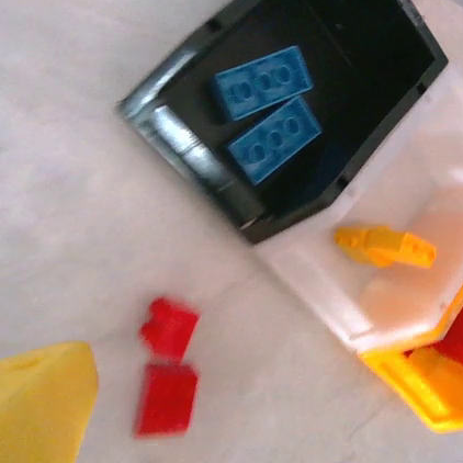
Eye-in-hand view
Is the red lego @ (169, 385)'s center x pixel coordinate greater than the blue lego @ (263, 149)'s?
no
To find the red lego @ (169, 385) in the image after spotting the blue lego @ (263, 149), should I look left or right?
left
